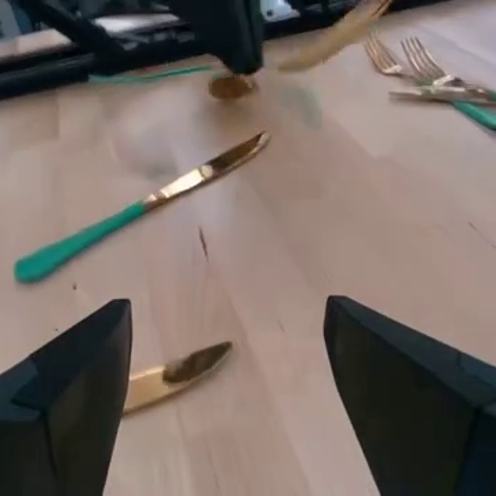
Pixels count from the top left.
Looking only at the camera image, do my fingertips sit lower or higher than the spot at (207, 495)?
higher
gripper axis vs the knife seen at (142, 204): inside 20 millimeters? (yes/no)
no
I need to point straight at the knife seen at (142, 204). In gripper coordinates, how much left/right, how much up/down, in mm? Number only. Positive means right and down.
(-46, 31)
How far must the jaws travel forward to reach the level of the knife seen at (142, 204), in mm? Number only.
226
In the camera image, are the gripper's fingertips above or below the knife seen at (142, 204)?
below
